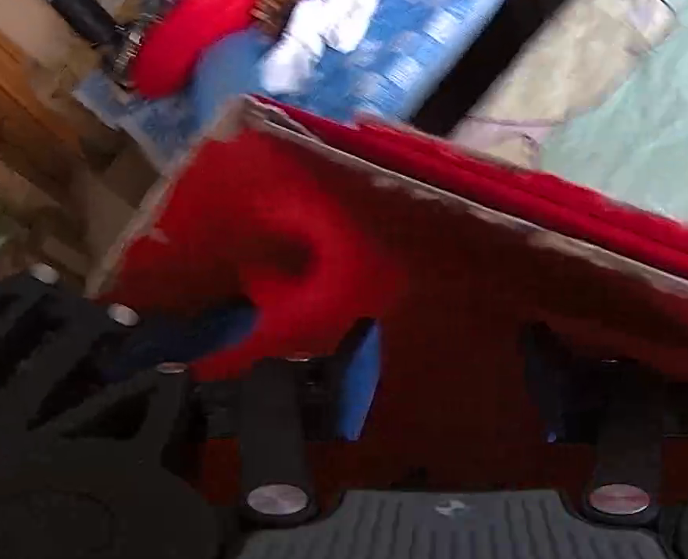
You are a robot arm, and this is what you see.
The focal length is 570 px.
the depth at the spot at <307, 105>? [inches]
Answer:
Approximately 16.0in.
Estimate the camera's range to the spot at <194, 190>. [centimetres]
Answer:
Around 18.0cm.
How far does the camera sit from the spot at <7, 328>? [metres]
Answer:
About 0.136m from the camera.
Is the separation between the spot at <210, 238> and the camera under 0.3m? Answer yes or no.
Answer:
Yes.
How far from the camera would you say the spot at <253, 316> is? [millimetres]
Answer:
Estimated at 198mm.
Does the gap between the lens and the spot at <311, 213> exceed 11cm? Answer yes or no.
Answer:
Yes.
